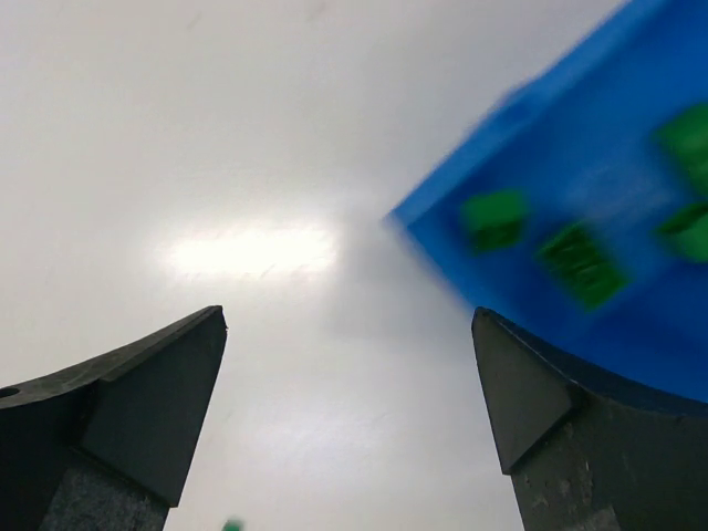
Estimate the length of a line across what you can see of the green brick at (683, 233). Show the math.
Physical span ≈ 3.0 cm
Edge pixels: (683, 208), (683, 257)
Span in the image = 257 - 208 = 49 px
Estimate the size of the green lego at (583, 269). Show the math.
Physical span ≈ 4.8 cm
Edge pixels: (555, 236), (608, 299)
Span in the image = sqrt((608 - 555)^2 + (299 - 236)^2) = 82 px
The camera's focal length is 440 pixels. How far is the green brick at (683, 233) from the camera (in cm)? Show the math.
Depth = focal length * physical span / span in the image = 440 * 3.0 / 49 = 26.9 cm
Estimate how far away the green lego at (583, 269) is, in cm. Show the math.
Depth = focal length * physical span / span in the image = 440 * 4.8 / 82 = 25.8 cm
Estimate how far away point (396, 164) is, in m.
0.278
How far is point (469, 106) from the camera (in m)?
0.271
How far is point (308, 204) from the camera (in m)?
0.286
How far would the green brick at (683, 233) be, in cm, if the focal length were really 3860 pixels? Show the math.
Depth = focal length * physical span / span in the image = 3860 * 3.0 / 49 = 236.3 cm
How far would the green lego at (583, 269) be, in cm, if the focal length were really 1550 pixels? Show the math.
Depth = focal length * physical span / span in the image = 1550 * 4.8 / 82 = 90.7 cm
